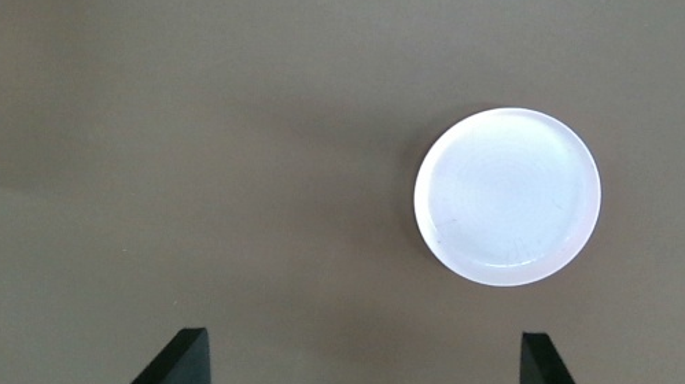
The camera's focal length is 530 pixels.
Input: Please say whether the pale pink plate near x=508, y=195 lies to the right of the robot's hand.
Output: yes
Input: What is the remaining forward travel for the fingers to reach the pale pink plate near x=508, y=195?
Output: 0.377 m
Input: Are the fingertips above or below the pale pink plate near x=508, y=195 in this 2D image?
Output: below
